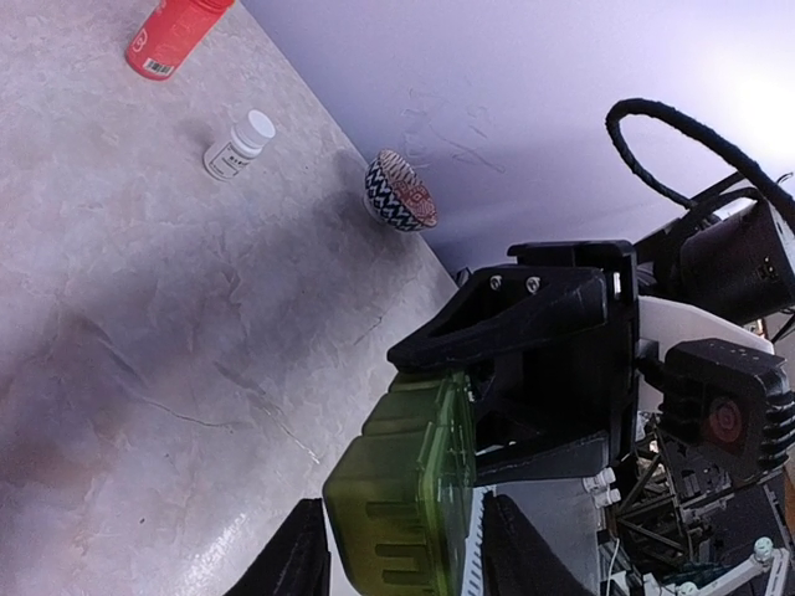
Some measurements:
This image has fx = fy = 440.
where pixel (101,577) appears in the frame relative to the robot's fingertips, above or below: below
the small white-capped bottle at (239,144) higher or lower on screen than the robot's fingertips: higher
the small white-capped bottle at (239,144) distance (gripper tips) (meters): 0.301
